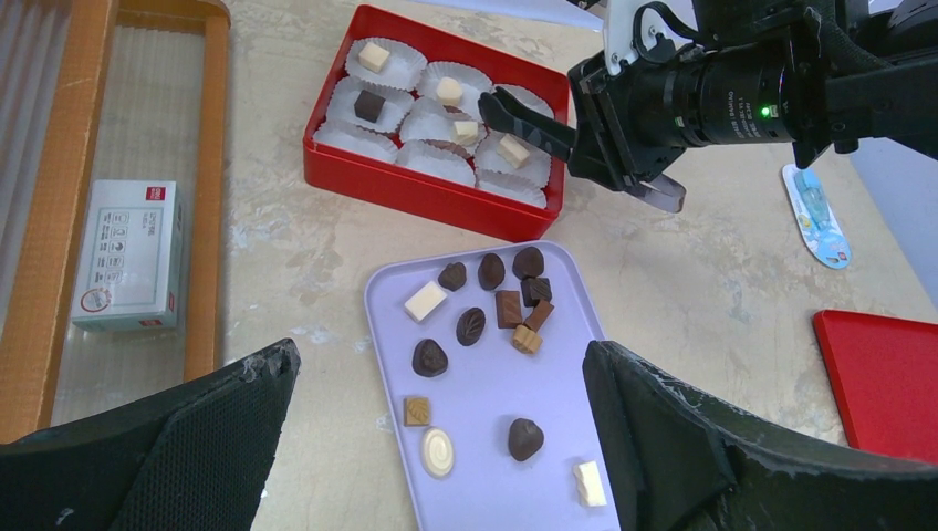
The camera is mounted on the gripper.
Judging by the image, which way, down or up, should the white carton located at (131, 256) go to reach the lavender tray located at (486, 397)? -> down
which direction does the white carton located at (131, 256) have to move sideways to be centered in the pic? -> right
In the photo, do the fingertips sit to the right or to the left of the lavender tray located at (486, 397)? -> left
